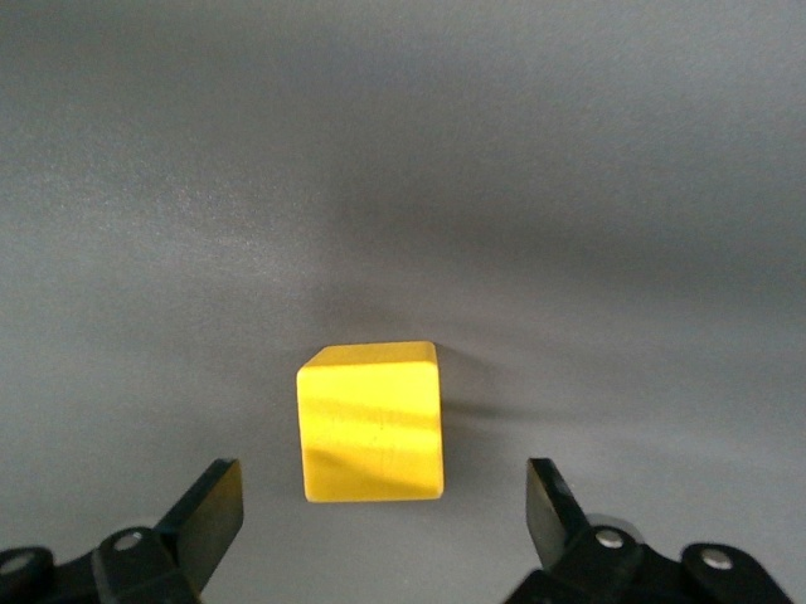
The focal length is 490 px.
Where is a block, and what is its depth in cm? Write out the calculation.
Position in the image: (368, 397)
Edges: (300, 425), (439, 419)
Size in the image = √((439 − 300)² + (425 − 419)²) = 139 px
Physical size ≈ 4.9 cm
Depth = focal length × physical size / size in the image = 490 × 4.9 / 139 = 17.3 cm
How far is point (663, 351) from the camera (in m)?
0.216
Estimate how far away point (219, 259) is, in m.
0.218
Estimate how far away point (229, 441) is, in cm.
22.4
